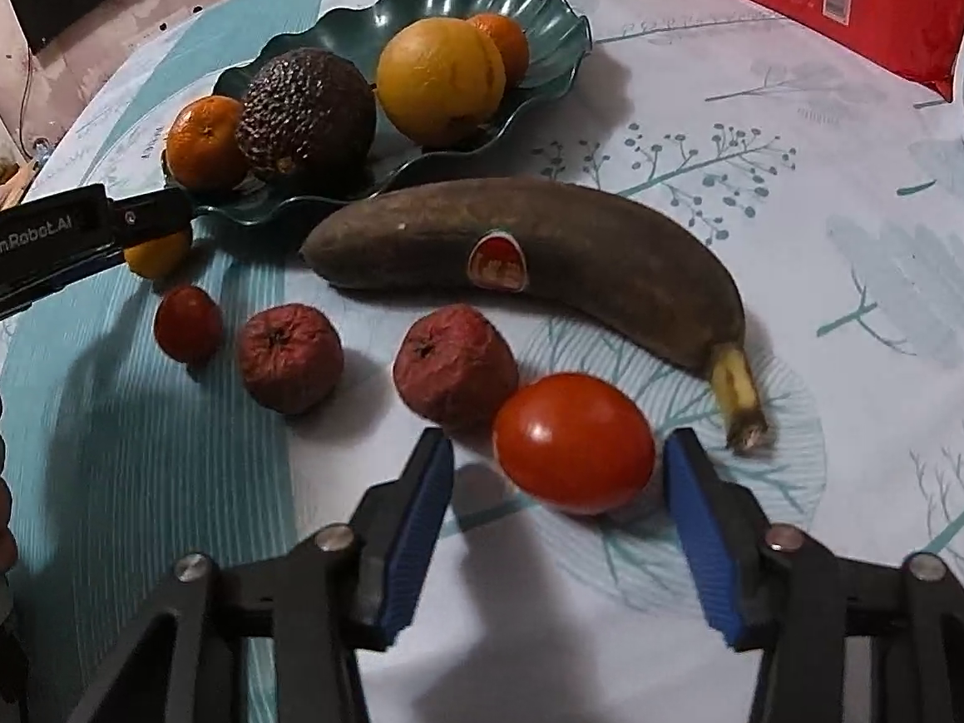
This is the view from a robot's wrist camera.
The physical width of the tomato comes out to 3.7 centimetres.
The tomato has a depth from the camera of 10.5 centimetres.
